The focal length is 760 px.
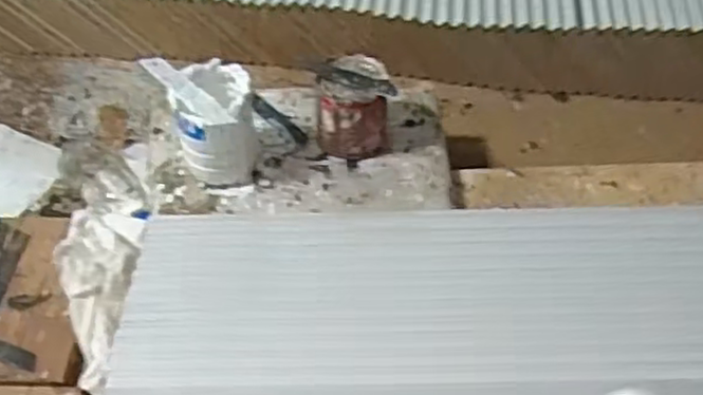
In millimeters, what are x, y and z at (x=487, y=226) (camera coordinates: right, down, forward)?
(108, 23, 602)

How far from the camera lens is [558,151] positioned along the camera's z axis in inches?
34.32

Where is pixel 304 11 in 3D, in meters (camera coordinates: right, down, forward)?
(-0.054, -0.218, 0.887)

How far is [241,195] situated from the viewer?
0.69 meters

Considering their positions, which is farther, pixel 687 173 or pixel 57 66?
pixel 57 66

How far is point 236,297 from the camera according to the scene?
56.9 cm

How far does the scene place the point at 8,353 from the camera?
65.4cm

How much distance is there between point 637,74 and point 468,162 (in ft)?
0.74

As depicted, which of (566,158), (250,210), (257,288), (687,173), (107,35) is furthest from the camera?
(107,35)

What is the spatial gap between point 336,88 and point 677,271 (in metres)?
0.33

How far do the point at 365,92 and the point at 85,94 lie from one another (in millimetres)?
445

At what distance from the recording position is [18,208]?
831 mm

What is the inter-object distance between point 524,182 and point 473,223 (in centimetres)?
15.3

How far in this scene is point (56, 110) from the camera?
3.032 ft

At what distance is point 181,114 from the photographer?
62.7cm

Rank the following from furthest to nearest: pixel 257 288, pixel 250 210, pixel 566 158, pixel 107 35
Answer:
1. pixel 107 35
2. pixel 566 158
3. pixel 250 210
4. pixel 257 288

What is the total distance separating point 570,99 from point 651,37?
12.2 cm

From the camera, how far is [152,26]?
942 millimetres

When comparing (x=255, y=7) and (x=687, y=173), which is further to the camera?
(x=255, y=7)

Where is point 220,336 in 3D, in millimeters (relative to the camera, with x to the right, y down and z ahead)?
(-95, 101, 556)

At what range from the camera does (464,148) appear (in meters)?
0.89

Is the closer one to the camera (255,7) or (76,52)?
(255,7)

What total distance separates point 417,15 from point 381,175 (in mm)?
257
